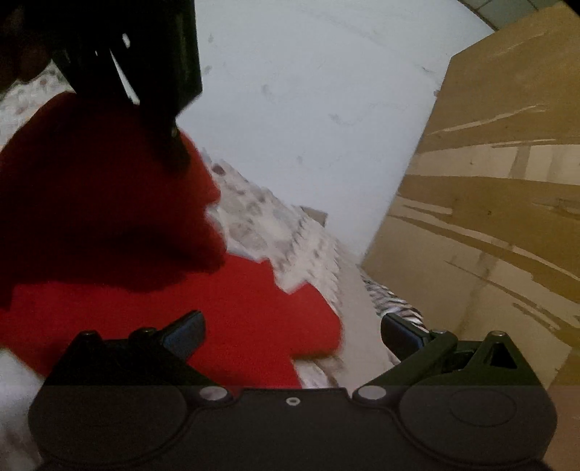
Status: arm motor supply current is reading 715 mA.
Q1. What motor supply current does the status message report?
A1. The reported motor supply current is 715 mA.

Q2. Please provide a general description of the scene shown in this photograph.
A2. The view is tilted and shows bunched red material lying on a pale, mottled surface, with a large brown panel on the right and a plain pale area behind. Dark gripper parts are visible along the bottom edge, and a blurred black object appears at the upper left.

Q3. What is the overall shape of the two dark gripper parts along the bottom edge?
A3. Rounded and bulbous

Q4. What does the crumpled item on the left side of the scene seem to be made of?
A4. It seems to be made of soft fabric.

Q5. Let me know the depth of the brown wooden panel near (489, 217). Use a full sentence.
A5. From the lens, the brown wooden panel near (489, 217) is about 2.4 ft away.

